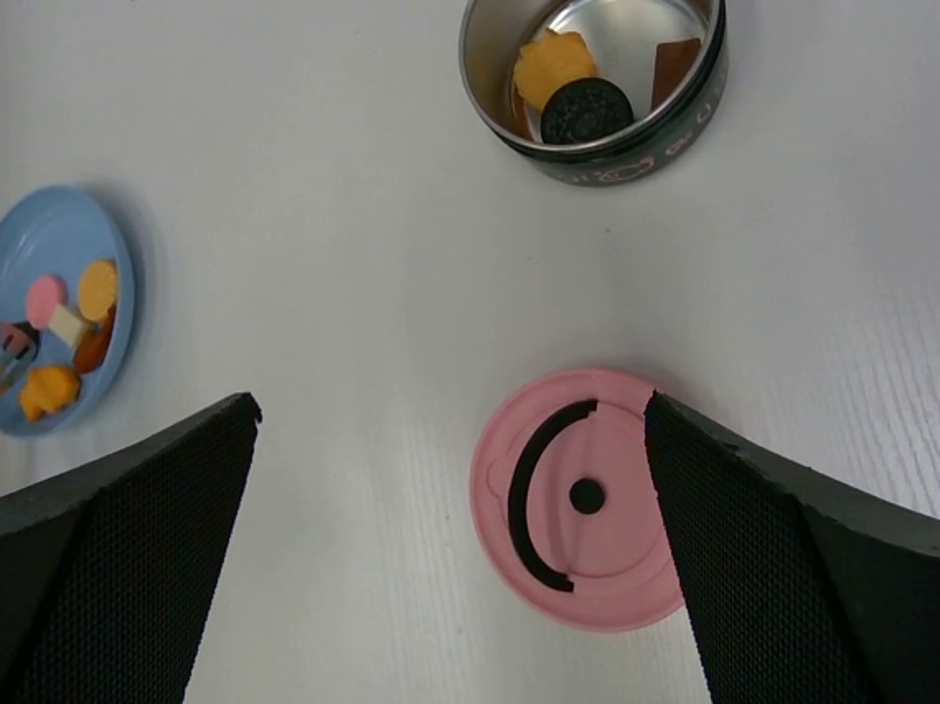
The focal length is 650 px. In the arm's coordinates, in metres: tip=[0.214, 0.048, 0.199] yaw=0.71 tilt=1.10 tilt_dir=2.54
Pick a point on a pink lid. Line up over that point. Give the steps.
Pink lid: at (563, 493)
Spot straight below the gripper: (617, 411)
Gap right in the image ~ -0.027 m
Gap up in the image ~ -0.039 m
Image right, in the arm's axes = (cos(yaw), sin(yaw)) = (cos(0.71), sin(0.71)) = (0.758, 0.652)
Image up, in the arm's axes = (-sin(yaw), cos(yaw)) = (-0.652, 0.758)
Move = gap right * image right + gap up * image up = -0.027 * (0.758, 0.652) + (-0.039) * (-0.652, 0.758) = (0.005, -0.047) m
New position = tip + move = (0.214, 0.048) + (0.005, -0.047) = (0.219, 0.001) m
Length of the move = sqrt(0.005**2 + (-0.047)**2) = 0.047 m
Lined up already (within 0.02 m)? 0.047 >= 0.02, so no
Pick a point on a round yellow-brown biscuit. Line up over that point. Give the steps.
Round yellow-brown biscuit: at (96, 295)
Spot straight below the gripper: (617, 411)
Gap right in the image ~ -0.388 m
Gap up in the image ~ 0.088 m
Image right, in the arm's axes = (cos(yaw), sin(yaw)) = (cos(0.71), sin(0.71)) = (0.758, 0.652)
Image up, in the arm's axes = (-sin(yaw), cos(yaw)) = (-0.652, 0.758)
Move = gap right * image right + gap up * image up = -0.388 * (0.758, 0.652) + 0.088 * (-0.652, 0.758) = (-0.351, -0.186) m
New position = tip + move = (0.214, 0.048) + (-0.351, -0.186) = (-0.137, -0.138) m
Length of the move = sqrt((-0.351)**2 + (-0.186)**2) = 0.397 m
Lined up already (within 0.02 m)? 0.397 >= 0.02, so no
